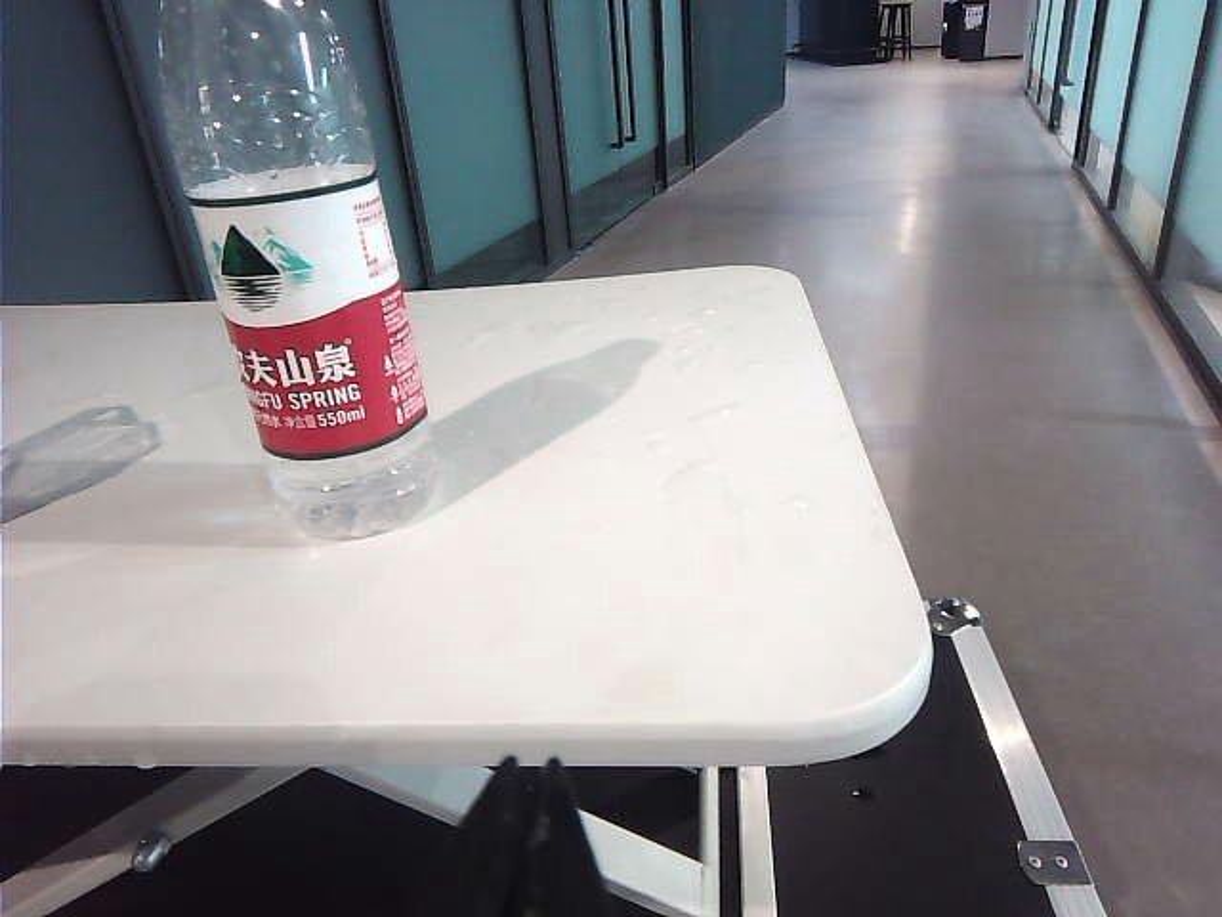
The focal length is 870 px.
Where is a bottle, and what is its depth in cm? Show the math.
Position in the image: (260, 100)
Endpoints: (213, 282), (388, 232)
Span in the image = sqrt((388 - 213)^2 + (282 - 232)^2) = 182 px
Real span ≈ 5.9 cm
Distance = focal length * real span / span in the image = 870 * 5.9 / 182 = 28.2 cm
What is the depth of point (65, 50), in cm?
160.3
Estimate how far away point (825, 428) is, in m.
0.384
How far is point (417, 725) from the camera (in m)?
0.241
